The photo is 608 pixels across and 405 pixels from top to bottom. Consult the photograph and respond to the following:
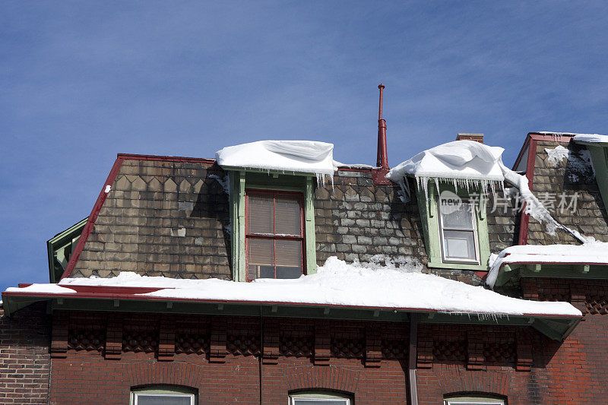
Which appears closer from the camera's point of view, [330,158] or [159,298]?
[159,298]

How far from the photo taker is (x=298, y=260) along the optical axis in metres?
14.7

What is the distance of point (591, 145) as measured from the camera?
645 inches

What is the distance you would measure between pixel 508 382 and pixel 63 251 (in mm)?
8310

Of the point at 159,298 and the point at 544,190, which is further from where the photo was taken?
the point at 544,190

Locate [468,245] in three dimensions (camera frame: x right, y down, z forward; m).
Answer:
(2.90, 0.75, 15.42)

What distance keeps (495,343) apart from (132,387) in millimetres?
5695

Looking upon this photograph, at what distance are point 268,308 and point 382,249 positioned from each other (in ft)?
8.55

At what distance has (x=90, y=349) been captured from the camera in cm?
1292

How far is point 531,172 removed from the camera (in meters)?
16.3

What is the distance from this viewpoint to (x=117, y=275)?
13734 millimetres

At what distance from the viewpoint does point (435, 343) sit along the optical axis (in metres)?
13.8

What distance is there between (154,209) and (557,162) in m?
7.51

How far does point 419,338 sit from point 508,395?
63.3 inches

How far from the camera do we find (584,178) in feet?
53.3

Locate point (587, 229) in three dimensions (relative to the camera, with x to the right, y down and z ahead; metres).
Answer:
(5.02, 0.47, 15.55)

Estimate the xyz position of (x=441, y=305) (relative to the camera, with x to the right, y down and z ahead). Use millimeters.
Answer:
(2098, 1572, 13320)

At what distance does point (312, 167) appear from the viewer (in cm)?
1517

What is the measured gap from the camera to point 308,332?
1352 centimetres

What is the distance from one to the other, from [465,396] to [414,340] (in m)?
1.17
